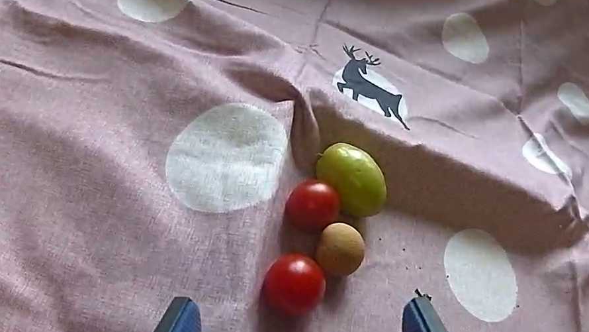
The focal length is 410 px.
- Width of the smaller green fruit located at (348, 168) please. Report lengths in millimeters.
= 28
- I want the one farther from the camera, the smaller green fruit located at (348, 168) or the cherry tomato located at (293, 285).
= smaller green fruit
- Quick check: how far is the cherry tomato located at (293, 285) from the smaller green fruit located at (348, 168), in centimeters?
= 8
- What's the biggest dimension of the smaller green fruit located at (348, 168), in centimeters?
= 5
